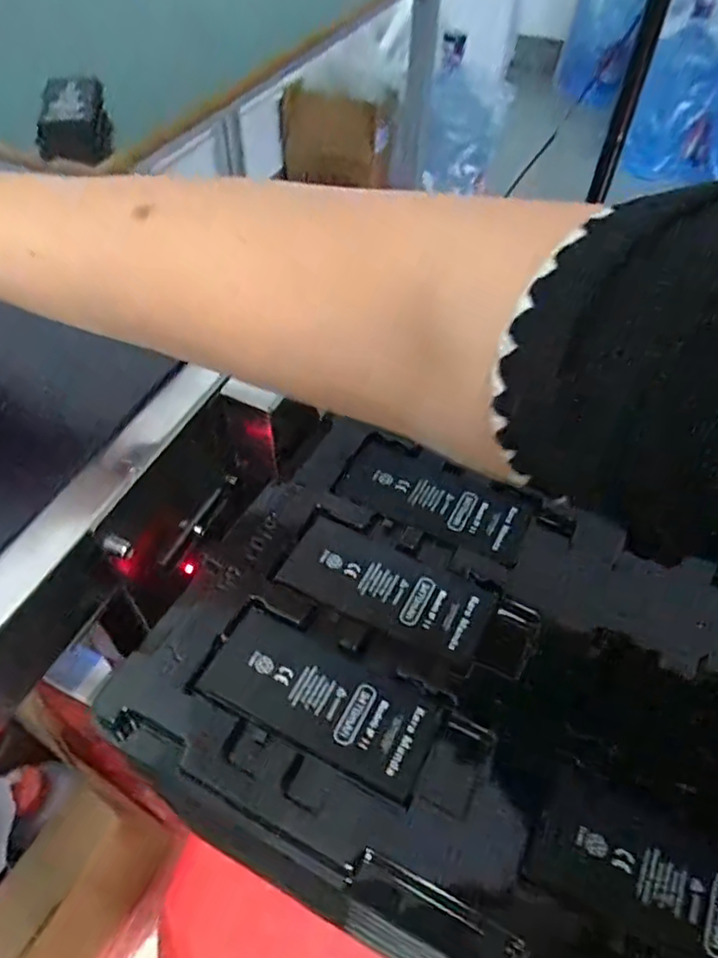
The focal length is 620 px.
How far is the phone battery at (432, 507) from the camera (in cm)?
33.0
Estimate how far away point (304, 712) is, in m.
0.265
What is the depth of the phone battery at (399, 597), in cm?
30.0
